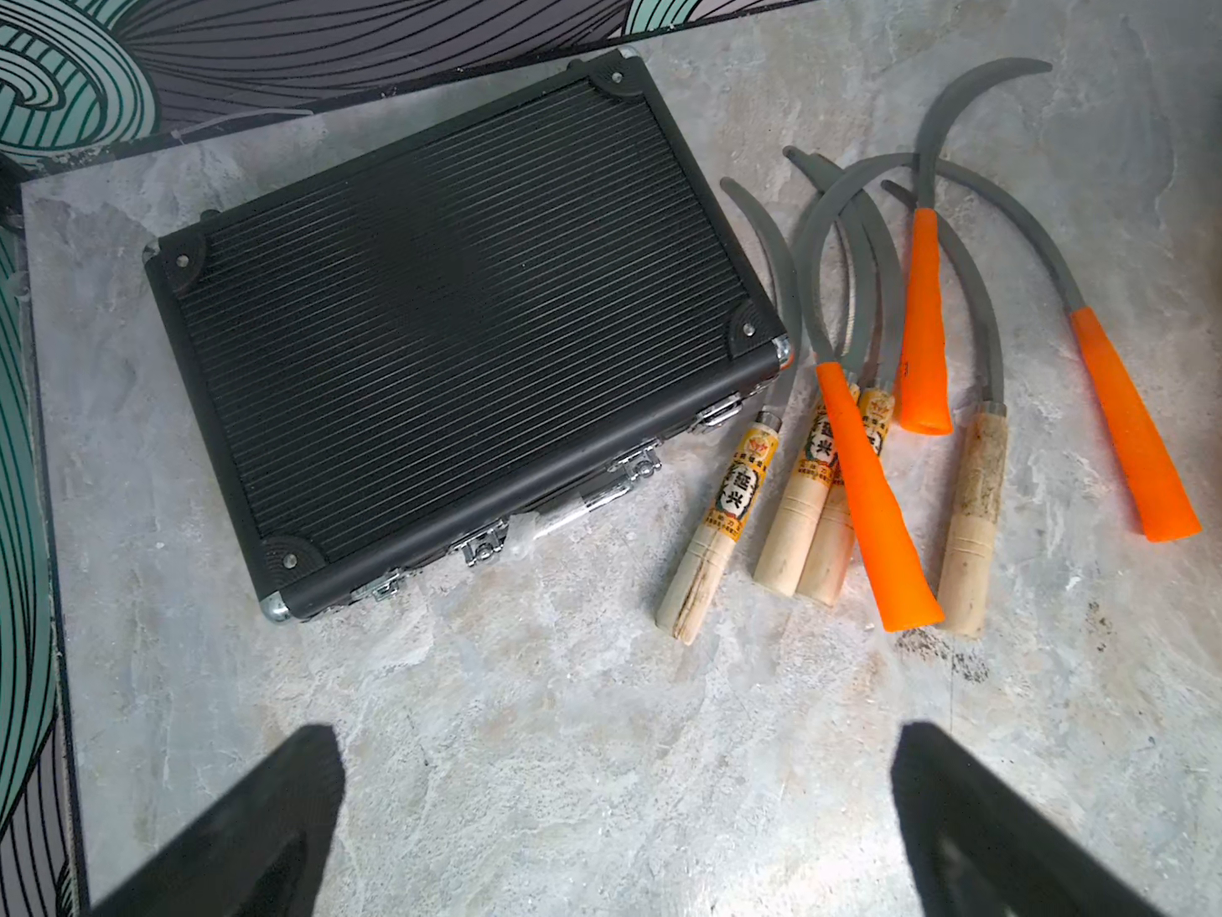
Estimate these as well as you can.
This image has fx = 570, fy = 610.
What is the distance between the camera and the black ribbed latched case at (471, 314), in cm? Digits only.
30.0
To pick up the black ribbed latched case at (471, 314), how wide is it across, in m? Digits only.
0.203
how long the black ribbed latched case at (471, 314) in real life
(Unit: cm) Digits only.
29.0
